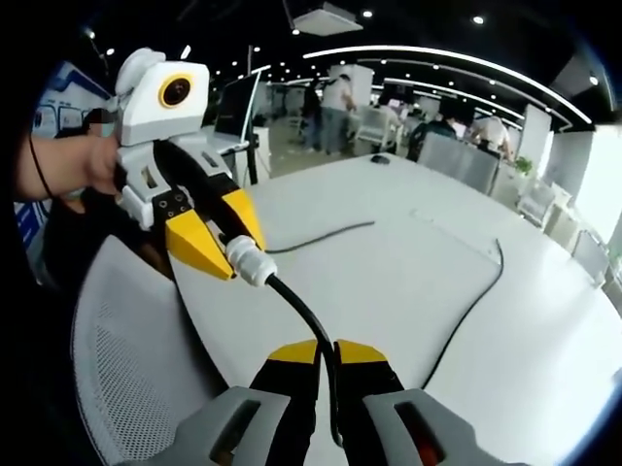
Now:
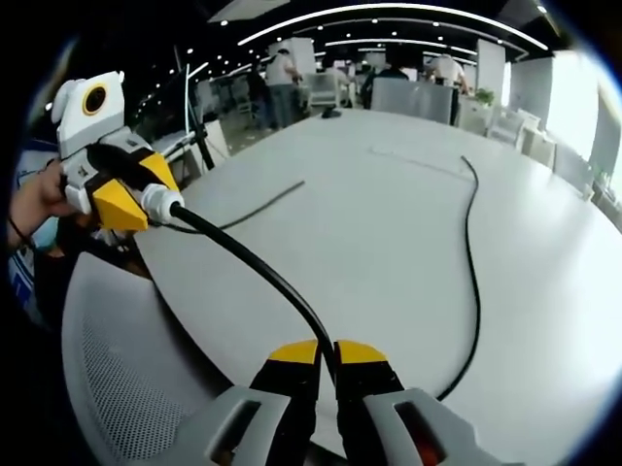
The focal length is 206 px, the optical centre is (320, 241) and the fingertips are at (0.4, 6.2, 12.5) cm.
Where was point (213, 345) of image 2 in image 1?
[225, 358]
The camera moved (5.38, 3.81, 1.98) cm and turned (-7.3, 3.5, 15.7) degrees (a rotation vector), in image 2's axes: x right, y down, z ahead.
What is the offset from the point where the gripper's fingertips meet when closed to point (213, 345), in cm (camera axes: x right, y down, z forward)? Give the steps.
In image 1: (225, 358)
Lens distortion: too large to triangulate
Depth: about 21.0 cm
Right of the camera: about -13.5 cm
Down from the camera: about 13.1 cm
From the fingertips = (right, down, depth) - fingertips = (-13.5, 13.1, 21.0) - (0.4, 6.2, 12.5) = (-13.9, 6.9, 8.5) cm
Between the fingers? no
